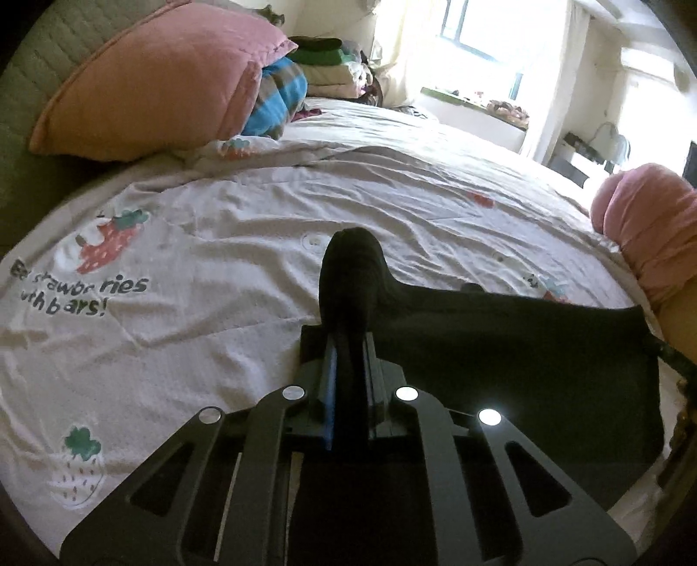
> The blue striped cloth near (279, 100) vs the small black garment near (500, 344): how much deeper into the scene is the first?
12.2 in
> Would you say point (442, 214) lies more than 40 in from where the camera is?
no
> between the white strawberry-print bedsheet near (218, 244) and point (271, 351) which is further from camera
the white strawberry-print bedsheet near (218, 244)
